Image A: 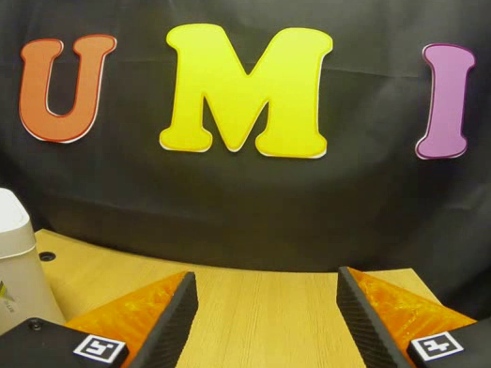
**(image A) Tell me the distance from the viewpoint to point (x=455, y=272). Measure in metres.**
0.706

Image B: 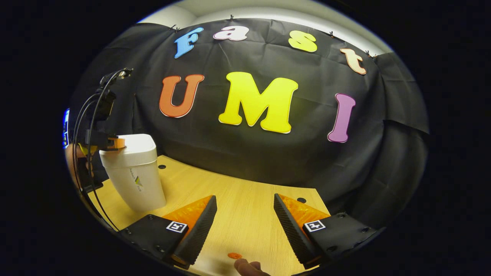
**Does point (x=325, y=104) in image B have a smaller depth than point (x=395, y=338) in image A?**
No

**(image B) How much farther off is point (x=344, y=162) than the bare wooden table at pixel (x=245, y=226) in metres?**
0.220

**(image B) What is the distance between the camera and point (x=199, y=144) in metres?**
0.678

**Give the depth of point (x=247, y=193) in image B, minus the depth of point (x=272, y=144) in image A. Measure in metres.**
-0.084

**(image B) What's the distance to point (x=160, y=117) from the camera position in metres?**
0.675

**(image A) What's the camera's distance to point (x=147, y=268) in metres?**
0.713

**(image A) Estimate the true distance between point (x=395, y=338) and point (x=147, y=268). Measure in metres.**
0.721

